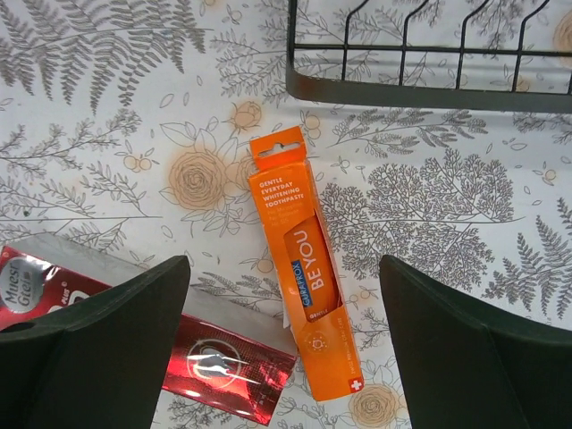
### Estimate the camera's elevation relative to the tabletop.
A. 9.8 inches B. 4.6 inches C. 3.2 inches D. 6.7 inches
A. 9.8 inches

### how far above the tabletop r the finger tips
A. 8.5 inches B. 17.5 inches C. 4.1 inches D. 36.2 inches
C. 4.1 inches

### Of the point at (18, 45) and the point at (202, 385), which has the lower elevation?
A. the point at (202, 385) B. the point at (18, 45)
B. the point at (18, 45)

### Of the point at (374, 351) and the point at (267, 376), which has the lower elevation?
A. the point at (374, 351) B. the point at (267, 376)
A. the point at (374, 351)

